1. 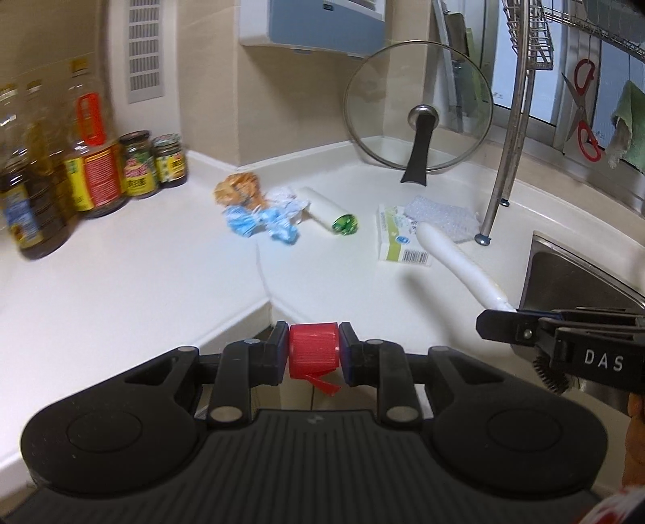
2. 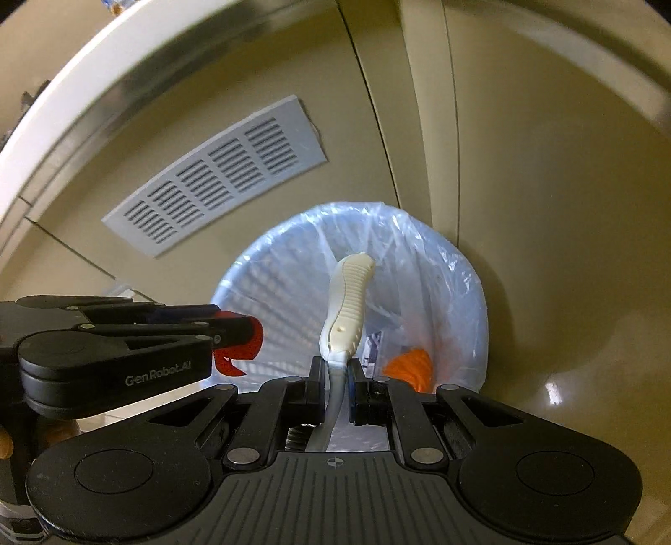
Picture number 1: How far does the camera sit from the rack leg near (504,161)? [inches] 14.1 in
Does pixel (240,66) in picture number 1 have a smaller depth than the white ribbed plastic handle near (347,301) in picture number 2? no
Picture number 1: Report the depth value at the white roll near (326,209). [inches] 16.7 in
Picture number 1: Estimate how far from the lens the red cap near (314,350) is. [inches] 5.1 in
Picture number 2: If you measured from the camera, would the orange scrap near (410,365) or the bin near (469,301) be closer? the bin
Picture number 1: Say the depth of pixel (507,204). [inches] 22.7 in
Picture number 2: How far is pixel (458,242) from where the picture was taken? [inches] 13.6 in
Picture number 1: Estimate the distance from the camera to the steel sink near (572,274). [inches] 17.8 in
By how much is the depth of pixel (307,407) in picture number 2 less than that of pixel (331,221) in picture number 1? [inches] 12.5 in
